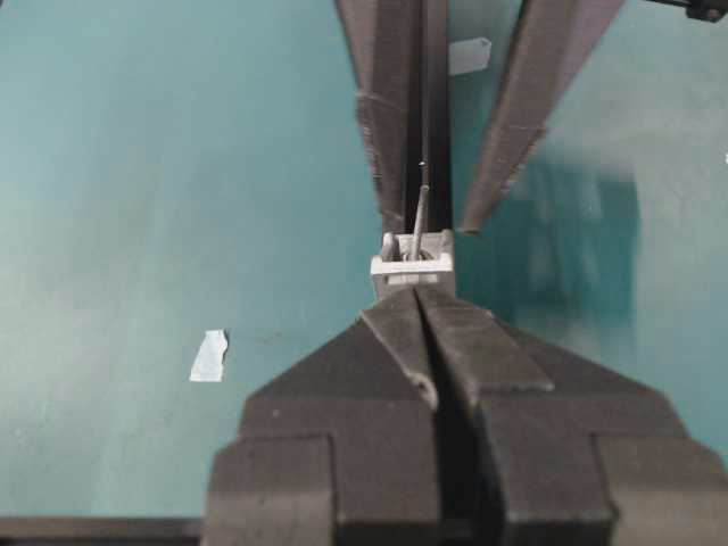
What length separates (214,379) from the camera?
23.1 centimetres

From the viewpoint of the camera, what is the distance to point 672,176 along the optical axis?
0.251m

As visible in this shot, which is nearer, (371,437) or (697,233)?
(371,437)

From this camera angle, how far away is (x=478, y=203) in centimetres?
16.6

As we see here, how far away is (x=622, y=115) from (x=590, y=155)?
0.023 metres

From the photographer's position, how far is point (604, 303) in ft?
0.752

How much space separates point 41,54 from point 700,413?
0.296 m

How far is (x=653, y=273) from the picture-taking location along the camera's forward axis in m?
0.232

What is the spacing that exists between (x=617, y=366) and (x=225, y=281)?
0.419 ft

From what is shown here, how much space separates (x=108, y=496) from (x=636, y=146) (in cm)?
20.8

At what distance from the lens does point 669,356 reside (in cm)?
21.7

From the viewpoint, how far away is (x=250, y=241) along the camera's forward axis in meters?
0.257

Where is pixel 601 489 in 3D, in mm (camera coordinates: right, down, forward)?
(22, 19, 69)

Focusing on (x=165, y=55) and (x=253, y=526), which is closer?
(x=253, y=526)

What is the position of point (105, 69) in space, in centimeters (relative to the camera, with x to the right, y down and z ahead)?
(-10.8, -9.1, 31.2)

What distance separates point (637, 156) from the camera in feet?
0.843

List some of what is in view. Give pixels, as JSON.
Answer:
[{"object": "wire", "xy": [418, 222]}]

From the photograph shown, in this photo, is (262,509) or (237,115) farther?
(237,115)
